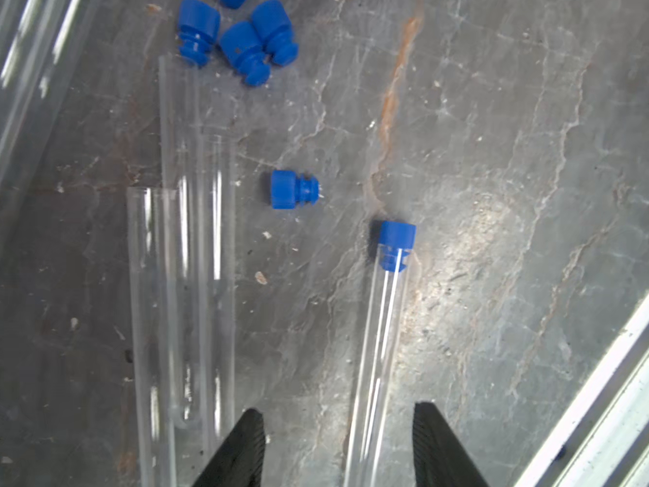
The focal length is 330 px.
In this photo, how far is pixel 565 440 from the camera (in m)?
0.16

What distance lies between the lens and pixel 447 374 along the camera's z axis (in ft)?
0.51

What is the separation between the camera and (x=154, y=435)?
15.7 cm

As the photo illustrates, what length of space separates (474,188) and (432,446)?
10.9 cm

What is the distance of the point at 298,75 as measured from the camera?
146 millimetres

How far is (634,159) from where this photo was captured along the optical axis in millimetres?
148

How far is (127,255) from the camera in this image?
0.15m

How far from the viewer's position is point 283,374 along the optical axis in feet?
0.51

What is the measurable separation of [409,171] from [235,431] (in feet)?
0.39

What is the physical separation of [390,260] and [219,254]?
0.252 ft

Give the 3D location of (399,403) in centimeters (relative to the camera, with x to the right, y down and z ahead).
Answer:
(3.7, 7.2, 15.5)

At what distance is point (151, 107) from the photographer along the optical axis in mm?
147

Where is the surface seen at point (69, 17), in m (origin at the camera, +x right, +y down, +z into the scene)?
(-0.110, -0.091, 0.145)

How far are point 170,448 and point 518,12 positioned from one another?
0.25 meters

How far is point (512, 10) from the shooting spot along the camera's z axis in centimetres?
14.4

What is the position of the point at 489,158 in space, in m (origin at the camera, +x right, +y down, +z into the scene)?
(0.077, -0.037, 0.148)

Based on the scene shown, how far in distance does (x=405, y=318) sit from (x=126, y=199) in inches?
5.42

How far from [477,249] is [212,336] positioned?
13.0 cm
